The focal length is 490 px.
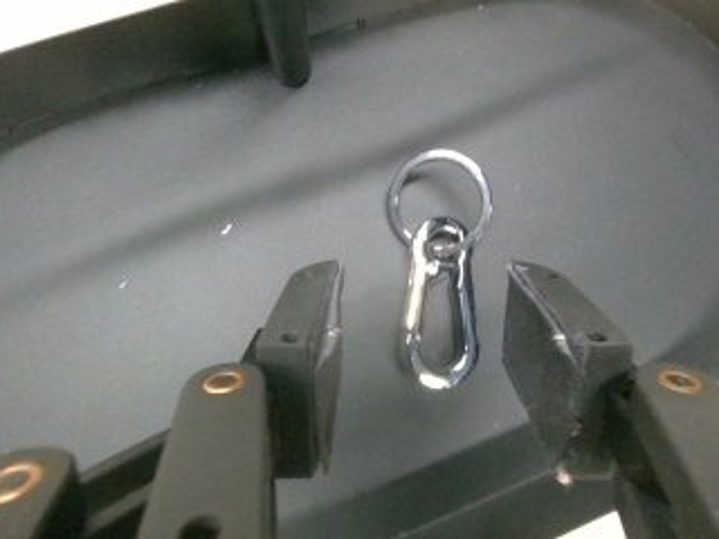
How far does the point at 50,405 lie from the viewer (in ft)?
0.450

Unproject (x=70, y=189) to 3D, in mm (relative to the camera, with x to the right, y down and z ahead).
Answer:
(-83, -23, 143)

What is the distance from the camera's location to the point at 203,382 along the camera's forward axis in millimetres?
70

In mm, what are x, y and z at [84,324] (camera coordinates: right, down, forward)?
(-77, 15, 140)

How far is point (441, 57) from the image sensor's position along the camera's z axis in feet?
0.505

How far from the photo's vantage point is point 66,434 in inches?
5.38

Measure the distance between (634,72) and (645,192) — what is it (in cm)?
4.1

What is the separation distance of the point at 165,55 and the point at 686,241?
0.554 ft

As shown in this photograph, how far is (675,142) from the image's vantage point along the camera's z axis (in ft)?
0.512

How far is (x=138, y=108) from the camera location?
146mm

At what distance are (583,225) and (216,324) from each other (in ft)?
0.380

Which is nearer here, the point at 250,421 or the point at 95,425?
the point at 250,421

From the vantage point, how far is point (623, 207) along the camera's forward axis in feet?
0.500

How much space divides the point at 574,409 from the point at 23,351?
142 mm

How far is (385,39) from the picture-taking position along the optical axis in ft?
0.504

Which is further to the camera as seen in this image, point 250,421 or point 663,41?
point 663,41

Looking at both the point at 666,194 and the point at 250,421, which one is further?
the point at 666,194

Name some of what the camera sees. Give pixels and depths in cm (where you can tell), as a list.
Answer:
- round key ring (437, 196)
- silver snap hook (437, 331): 14.5 cm
- dark post (286, 46): 13.4 cm
- black oval tray (630, 135): 15.5 cm
